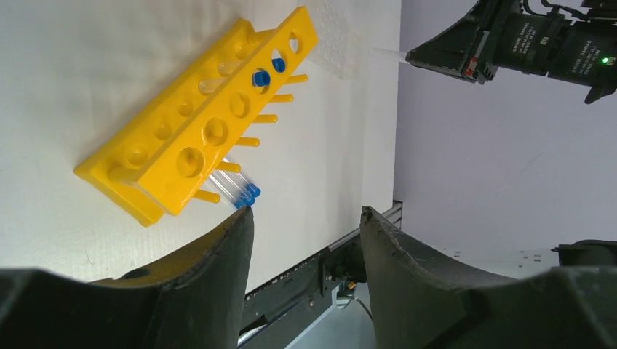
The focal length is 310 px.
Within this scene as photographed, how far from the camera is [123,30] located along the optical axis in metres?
0.256

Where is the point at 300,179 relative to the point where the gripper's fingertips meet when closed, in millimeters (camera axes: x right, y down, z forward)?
(-13, -13, 329)

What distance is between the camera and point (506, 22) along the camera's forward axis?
33.5 centimetres

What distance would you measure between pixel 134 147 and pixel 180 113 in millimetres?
53

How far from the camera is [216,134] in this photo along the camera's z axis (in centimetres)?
24.0

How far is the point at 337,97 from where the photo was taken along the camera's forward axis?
1.771 ft

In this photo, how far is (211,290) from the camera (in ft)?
0.268

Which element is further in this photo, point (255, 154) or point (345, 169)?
point (345, 169)

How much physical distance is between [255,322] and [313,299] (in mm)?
137

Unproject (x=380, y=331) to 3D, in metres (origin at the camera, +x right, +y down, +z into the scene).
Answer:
(0.024, 0.053, 0.105)

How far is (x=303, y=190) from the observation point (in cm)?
48.6

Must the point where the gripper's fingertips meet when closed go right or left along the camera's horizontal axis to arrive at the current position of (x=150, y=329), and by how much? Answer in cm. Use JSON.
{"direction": "left", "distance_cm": 2.7}

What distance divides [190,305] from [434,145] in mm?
805

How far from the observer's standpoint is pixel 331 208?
56.5 cm

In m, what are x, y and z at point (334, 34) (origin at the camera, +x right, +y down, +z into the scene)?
(0.038, -0.221, 0.486)

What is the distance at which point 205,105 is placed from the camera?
229 millimetres

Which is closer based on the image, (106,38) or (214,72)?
(106,38)

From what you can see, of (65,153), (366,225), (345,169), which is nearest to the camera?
(366,225)

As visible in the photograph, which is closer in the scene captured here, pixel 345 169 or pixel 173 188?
pixel 173 188

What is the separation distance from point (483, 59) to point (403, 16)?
0.511m

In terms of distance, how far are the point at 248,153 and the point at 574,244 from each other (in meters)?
0.456

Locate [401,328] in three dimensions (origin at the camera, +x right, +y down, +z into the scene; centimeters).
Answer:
(2.4, 4.0, 8.1)

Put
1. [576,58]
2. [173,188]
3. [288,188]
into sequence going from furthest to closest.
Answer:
[288,188] > [576,58] > [173,188]

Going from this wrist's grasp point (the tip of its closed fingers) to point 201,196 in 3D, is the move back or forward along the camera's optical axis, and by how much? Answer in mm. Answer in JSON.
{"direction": "forward", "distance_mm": 109}

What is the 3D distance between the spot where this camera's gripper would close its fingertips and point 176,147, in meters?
0.114

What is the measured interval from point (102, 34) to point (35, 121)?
0.083 metres

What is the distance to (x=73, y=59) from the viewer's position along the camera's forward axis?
0.230 m
